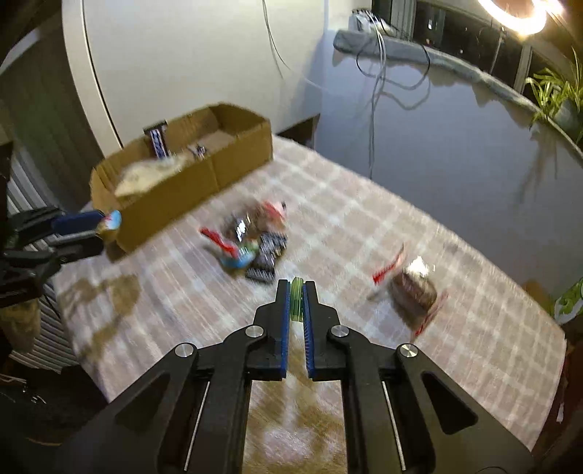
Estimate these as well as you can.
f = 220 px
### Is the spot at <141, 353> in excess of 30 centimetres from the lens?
No

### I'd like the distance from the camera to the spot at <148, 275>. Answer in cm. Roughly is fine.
It's about 21 centimetres away.

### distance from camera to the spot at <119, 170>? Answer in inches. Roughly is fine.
Depth: 11 inches.

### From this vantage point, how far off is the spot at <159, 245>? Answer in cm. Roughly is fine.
That's 23 centimetres.

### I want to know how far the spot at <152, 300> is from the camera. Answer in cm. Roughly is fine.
Roughly 19 centimetres from the viewpoint.

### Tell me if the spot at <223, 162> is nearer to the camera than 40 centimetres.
Yes

